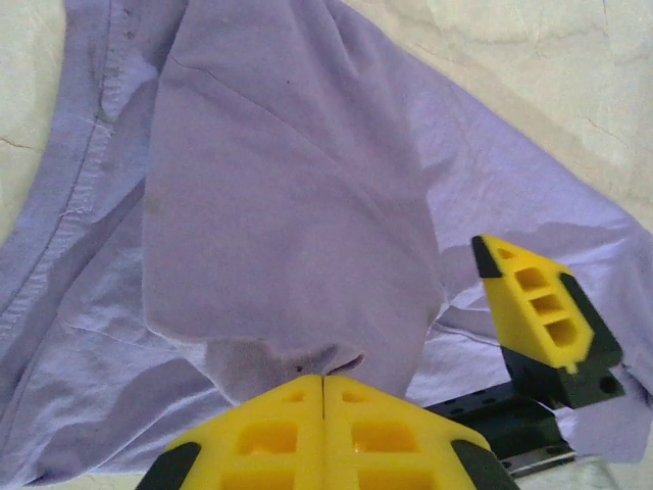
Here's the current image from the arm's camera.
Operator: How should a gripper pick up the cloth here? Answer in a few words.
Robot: Pinch a raised fold and lift gently.
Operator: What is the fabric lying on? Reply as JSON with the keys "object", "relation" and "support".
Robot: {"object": "purple fabric", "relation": "on", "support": "pale cream surface"}
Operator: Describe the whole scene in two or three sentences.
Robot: A crumpled, folded piece of light purple fabric with some dark marks lies on a pale cream surface with faint veins. Yellow and black gripper fingers reach in from the bottom of the view, and another yellow and black finger is visible at the right over the fabric.
Operator: Work out which of the spot at (278, 399) and the spot at (593, 439) is closer to the camera.
Robot: The spot at (278, 399)
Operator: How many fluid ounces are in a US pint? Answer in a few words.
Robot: 16 US fluid ounces
Operator: In this picture, how far from the camera is the spot at (372, 304), in mm?
Robot: 215 mm
Operator: Find the depth of the spot at (364, 79). I need it in mm.
Robot: 201 mm
Operator: Less than 80 mm between the lens and the purple cloth at (287, 204)? (Y/N)
Robot: N
